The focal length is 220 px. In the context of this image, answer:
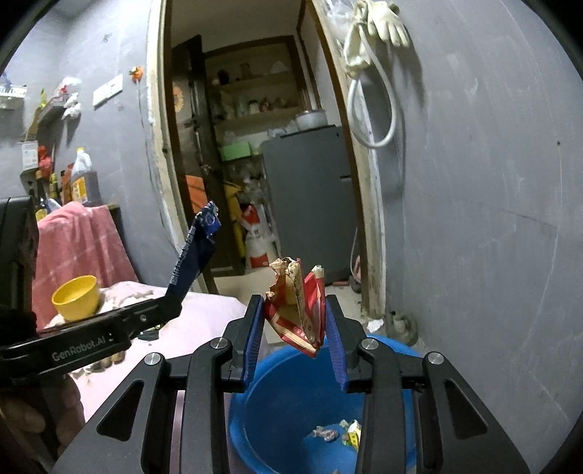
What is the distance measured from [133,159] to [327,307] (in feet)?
2.789

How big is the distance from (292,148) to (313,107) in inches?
37.51

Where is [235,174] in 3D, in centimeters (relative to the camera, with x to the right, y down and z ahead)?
(-43.4, -56.4, 174.3)

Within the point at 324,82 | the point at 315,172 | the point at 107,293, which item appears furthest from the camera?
the point at 324,82

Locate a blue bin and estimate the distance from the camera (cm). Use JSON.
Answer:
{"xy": [291, 401], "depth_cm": 32.7}

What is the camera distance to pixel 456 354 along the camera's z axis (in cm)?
48.4

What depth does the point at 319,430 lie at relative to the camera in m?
0.355

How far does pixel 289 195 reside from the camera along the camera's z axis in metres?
1.068

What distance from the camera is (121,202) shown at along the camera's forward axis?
26.16 inches

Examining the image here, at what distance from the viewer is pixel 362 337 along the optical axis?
0.083m

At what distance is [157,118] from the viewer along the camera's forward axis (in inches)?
23.83

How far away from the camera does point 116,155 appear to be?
0.612 metres

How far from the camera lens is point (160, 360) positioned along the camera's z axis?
65mm

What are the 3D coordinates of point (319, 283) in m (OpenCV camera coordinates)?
(0.017, 0.022, 0.123)

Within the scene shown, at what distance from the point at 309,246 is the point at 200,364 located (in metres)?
1.102

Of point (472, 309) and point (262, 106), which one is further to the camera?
point (262, 106)

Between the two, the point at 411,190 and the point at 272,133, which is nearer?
the point at 411,190

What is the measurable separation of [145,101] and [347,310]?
4.085ft

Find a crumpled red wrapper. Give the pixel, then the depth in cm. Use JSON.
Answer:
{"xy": [297, 310], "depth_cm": 11.3}
